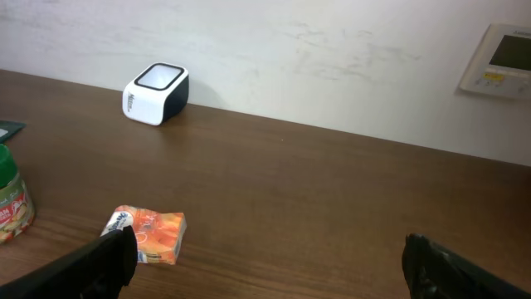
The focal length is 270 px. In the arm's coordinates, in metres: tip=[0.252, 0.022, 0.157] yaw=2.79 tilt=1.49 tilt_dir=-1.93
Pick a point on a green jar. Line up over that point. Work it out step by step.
Green jar: at (17, 211)
Going straight down, the gripper lands: below the image
Gap right in the image ≈ -0.230 m
Gap up in the image ≈ 0.136 m
Image right, in the arm's axes = (cos(yaw), sin(yaw)) = (cos(2.79), sin(2.79)) = (-0.939, 0.344)
Image up, in the arm's axes = (-sin(yaw), cos(yaw)) = (-0.344, -0.939)
Move = gap right * image right + gap up * image up = -0.230 * (-0.939, 0.344) + 0.136 * (-0.344, -0.939) = (0.169, -0.207) m
Goal = tip + move = (0.252, 0.022) + (0.169, -0.207) = (0.421, -0.185) m
Length of the move = sqrt(0.169^2 + (-0.207)^2) = 0.267 m
Lined up to begin with (within 0.02 m)? 0.267 >= 0.02, so no
